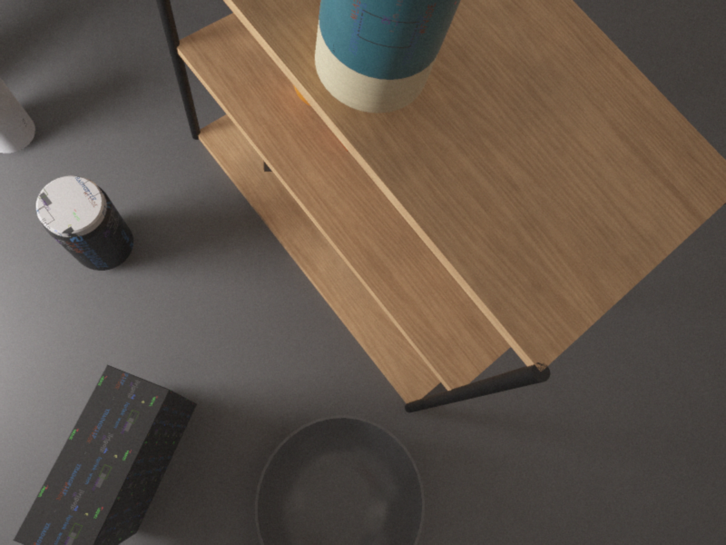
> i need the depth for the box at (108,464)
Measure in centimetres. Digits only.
48.7
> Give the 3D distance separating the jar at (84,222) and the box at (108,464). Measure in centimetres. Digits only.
26.5
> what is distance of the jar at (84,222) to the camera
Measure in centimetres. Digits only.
60.6
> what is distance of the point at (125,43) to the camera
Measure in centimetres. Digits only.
82.9
